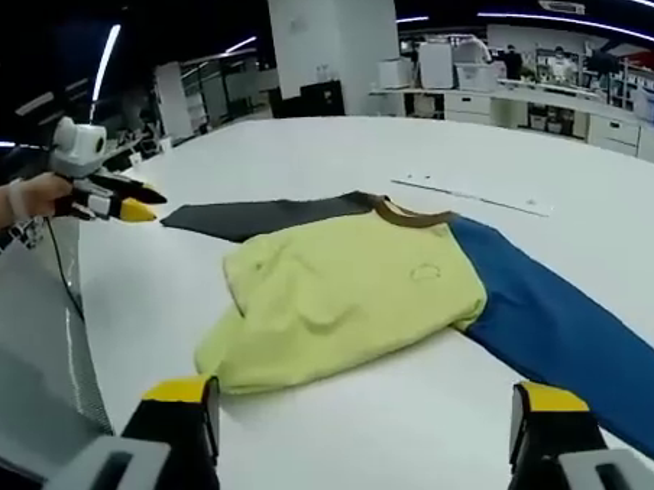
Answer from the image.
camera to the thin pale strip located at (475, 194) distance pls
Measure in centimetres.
46.0 cm
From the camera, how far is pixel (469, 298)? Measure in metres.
0.251 m
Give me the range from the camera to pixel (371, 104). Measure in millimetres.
2835 mm
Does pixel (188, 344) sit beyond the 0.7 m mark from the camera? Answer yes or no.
no
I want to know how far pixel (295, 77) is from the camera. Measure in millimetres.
2862 mm
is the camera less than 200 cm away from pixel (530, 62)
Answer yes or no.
no
